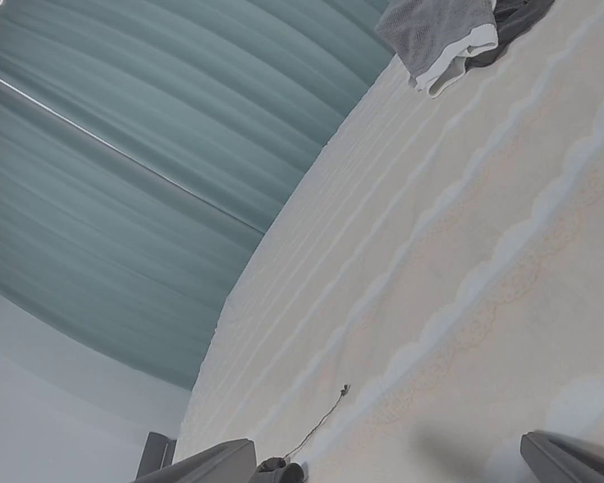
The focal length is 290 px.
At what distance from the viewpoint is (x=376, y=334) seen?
175mm

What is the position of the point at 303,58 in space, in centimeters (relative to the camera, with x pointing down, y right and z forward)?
(-91.3, -3.3, 139.4)

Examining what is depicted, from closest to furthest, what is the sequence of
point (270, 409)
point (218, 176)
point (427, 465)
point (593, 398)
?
1. point (593, 398)
2. point (427, 465)
3. point (270, 409)
4. point (218, 176)

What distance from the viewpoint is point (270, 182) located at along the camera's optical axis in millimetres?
1664

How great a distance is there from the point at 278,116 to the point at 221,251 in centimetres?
85.0

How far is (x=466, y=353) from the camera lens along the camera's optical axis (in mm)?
105

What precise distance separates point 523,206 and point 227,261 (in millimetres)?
1849

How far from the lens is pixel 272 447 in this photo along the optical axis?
223 mm

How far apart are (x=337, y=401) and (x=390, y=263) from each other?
10.5 cm

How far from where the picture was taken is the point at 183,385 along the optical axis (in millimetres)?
2334

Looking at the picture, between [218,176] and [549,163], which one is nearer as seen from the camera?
[549,163]

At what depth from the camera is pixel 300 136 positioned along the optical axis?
1.56 metres

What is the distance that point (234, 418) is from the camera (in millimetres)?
367

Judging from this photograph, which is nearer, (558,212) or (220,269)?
(558,212)

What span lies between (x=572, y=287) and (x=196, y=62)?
5.746 ft

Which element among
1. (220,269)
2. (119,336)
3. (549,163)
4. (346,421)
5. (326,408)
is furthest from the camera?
(119,336)

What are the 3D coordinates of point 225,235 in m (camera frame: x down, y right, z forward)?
(-0.043, -0.456, 1.793)

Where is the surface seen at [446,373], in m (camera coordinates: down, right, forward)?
(0.058, 0.062, 0.108)

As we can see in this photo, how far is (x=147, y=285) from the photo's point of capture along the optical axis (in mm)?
1946

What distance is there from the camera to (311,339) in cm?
26.4

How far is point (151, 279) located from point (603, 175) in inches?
85.99

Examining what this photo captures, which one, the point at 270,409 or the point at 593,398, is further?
the point at 270,409

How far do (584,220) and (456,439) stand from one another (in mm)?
105
